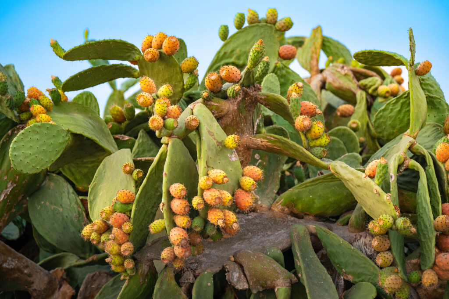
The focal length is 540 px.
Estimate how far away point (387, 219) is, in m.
1.232
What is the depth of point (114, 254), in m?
1.336
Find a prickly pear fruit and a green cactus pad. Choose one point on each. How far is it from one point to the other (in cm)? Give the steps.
Prickly pear fruit: at (256, 54), depth ~ 141.9 cm
Green cactus pad: at (148, 199), depth ~ 136.9 cm
Offset across the image ~ 46.6 cm
Depth offset = 141.9 - 136.9 = 5.0 cm
Distance = sqrt(offset across the image**2 + depth offset**2) = sqrt(46.6**2 + 5.0**2) = 46.9 cm
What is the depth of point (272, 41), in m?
1.804
